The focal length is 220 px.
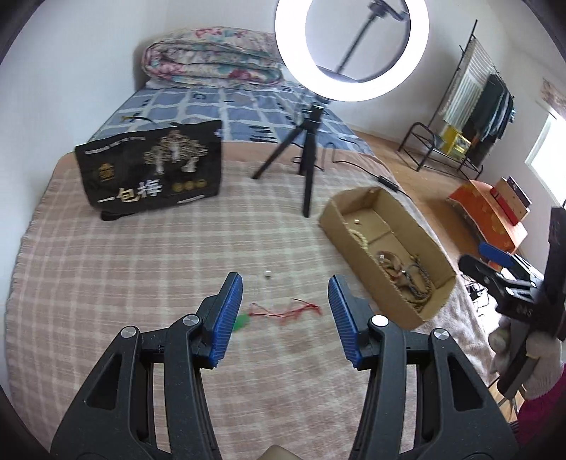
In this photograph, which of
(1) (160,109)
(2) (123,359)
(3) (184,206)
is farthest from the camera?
(1) (160,109)

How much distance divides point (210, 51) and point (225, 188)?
816 millimetres

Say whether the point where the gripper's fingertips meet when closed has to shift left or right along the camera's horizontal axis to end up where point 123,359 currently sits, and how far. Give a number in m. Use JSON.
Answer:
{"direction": "left", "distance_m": 0.054}

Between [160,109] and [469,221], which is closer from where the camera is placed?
[160,109]

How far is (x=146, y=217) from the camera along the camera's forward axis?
31.1 cm

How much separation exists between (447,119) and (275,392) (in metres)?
2.221

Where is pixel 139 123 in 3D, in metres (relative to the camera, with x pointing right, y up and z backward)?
(-0.461, 0.319, -0.532)

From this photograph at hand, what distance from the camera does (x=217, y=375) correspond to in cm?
19.7

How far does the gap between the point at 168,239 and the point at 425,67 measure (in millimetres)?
2349

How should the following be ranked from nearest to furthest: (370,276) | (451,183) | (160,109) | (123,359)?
(123,359) → (370,276) → (160,109) → (451,183)

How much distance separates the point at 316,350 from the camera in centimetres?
24.5

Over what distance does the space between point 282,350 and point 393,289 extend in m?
0.170

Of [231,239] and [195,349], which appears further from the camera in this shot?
[231,239]

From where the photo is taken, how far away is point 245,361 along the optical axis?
0.217 meters

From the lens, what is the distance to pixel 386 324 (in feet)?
0.230

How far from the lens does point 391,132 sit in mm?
1906

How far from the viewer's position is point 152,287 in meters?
0.244

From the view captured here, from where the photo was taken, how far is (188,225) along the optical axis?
324 millimetres

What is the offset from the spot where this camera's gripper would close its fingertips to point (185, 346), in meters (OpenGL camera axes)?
(-0.033, -0.007, 0.071)

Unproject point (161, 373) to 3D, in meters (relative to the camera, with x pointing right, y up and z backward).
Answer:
(-0.140, -0.172, -0.177)

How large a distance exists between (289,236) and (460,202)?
1692 millimetres

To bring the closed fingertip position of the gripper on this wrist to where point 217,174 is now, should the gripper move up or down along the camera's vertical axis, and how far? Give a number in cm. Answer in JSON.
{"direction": "up", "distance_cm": 11.5}

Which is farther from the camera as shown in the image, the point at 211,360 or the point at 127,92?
the point at 127,92

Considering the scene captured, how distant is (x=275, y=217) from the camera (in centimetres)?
38.3

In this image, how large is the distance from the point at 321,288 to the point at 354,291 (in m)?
0.059

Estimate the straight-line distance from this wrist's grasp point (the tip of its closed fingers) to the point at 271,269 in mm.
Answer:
185

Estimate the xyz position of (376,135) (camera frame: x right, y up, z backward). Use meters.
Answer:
(0.931, 0.879, -1.914)
